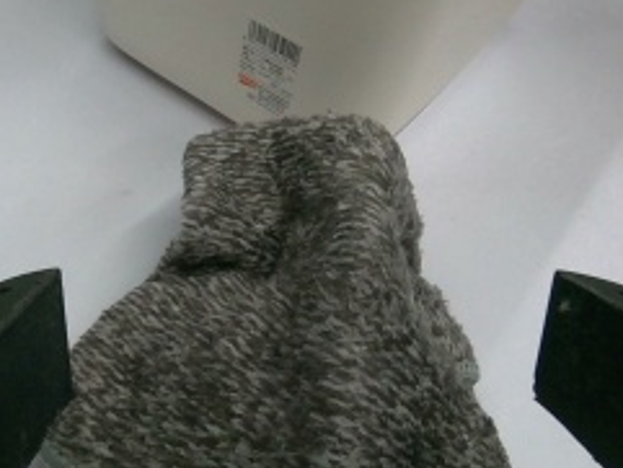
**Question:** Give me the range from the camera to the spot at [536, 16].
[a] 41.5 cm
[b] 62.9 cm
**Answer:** [a]

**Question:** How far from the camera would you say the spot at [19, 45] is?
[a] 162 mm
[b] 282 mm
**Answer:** [b]

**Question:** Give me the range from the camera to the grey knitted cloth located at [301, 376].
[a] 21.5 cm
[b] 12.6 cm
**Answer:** [b]

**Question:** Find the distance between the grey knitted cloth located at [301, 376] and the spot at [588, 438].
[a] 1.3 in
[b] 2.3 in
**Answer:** [b]

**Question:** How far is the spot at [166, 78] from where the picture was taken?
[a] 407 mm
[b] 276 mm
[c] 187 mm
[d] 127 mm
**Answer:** [b]

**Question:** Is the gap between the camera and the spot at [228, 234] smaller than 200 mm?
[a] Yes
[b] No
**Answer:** [a]

